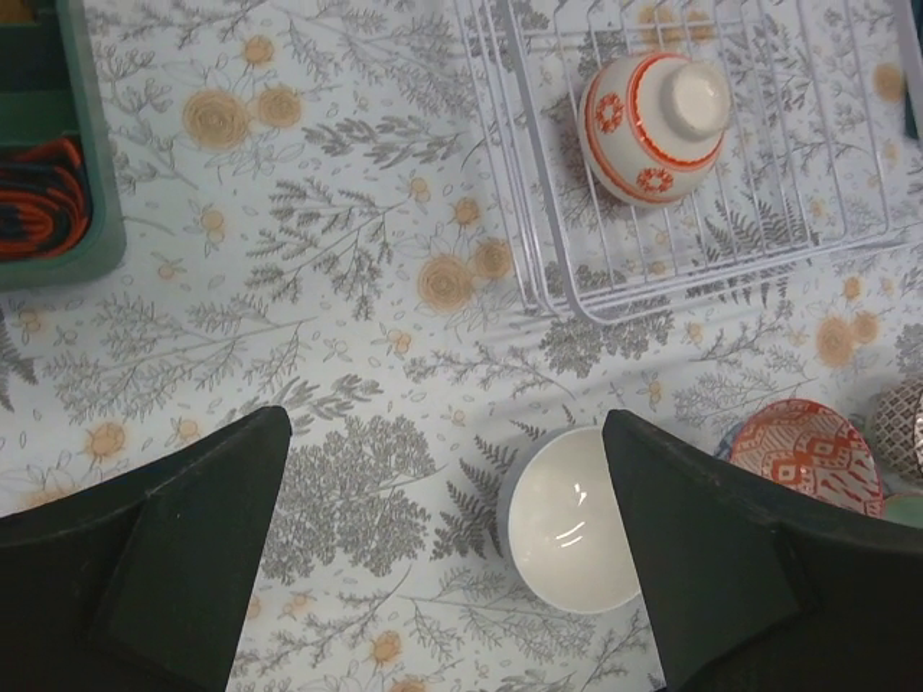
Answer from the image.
In this picture, the red-white patterned bowl @ (796, 443) is left of the gripper or right?
[a] right
[b] left
[a]
Relative to my fingertips, how far to the side is the green compartmented tray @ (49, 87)?
[a] 23.4 cm left
[b] 23.4 cm right
[a]
Quick check: fingertips to the red-white patterned bowl @ (796, 443), along the approach axis, how far?
[a] 11.8 cm
[b] 21.2 cm
[a]
How far past the fingertips, in the pointing direction, is the green compartmented tray?
[a] 24.4 cm
[b] 8.3 cm
[c] 14.3 cm
[d] 41.8 cm
[a]
